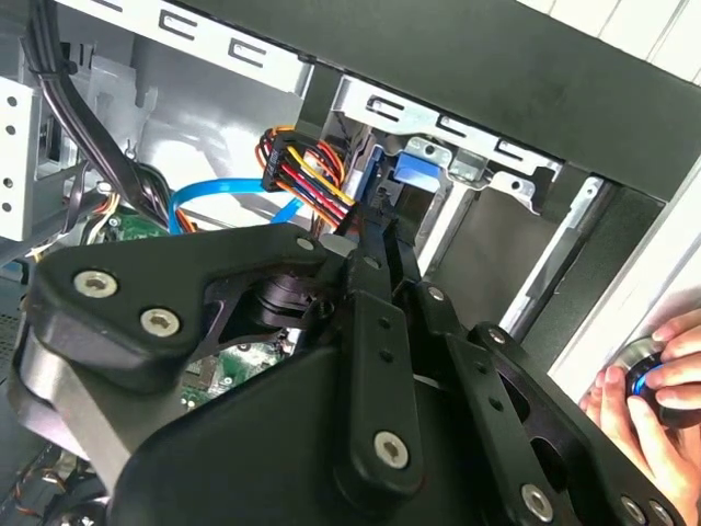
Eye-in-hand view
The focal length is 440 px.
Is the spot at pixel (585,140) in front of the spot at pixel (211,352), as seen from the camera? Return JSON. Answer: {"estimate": false}
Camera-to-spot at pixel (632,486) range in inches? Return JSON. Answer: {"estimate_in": 3.2}
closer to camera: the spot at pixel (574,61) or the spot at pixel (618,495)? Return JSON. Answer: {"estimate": "spot at pixel (618,495)"}
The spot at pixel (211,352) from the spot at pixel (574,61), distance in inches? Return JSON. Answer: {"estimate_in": 5.3}
